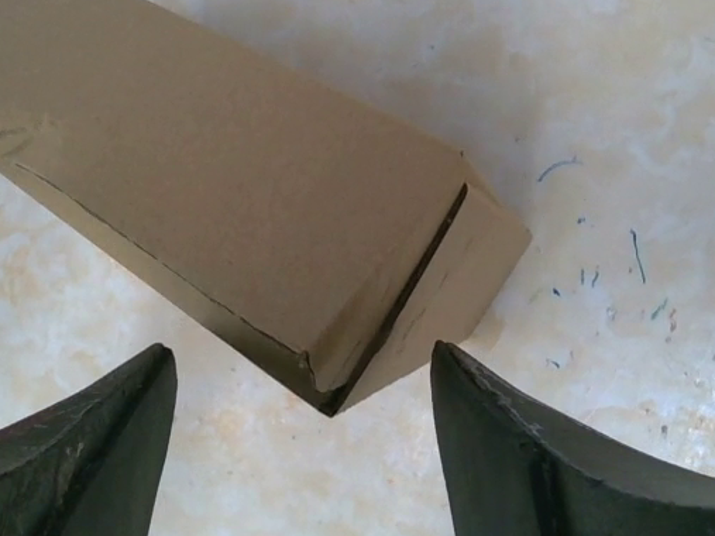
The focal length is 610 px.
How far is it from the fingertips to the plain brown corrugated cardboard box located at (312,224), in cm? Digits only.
4.0
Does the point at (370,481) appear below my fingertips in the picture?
yes
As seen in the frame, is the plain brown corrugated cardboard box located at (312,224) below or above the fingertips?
above
